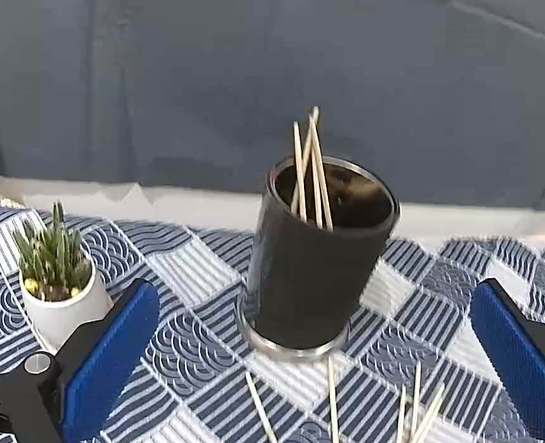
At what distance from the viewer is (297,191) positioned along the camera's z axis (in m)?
0.32

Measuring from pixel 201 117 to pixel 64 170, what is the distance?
8.28 inches

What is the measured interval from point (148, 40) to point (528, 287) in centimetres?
59.8

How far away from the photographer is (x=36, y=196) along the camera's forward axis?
0.49 metres

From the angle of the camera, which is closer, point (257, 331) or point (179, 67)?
point (257, 331)

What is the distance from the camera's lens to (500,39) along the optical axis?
39.7 centimetres

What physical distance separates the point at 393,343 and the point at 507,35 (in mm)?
411

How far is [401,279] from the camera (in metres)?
0.46

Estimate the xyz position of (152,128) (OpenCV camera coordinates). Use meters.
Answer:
(-0.147, -0.109, 0.444)

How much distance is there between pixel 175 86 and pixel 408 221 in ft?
1.30

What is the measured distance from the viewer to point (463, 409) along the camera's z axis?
0.33 metres

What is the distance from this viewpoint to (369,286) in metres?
0.44

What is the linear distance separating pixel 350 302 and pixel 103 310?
216mm

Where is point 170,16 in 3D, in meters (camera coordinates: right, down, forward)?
(-0.112, -0.211, 0.357)

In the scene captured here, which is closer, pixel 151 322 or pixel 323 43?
pixel 151 322

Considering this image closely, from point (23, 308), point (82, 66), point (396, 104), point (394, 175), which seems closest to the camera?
point (23, 308)

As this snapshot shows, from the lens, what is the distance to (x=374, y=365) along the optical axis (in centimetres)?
36.0

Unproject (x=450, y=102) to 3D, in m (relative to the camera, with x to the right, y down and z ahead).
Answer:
(0.233, -0.153, 0.454)

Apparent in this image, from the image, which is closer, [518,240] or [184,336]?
[184,336]

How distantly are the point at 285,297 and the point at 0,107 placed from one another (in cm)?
42.7

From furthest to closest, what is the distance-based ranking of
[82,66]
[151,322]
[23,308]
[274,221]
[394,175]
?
[394,175] > [82,66] > [23,308] > [274,221] > [151,322]

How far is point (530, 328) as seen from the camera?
7.9cm

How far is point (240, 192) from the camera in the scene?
1.713 feet
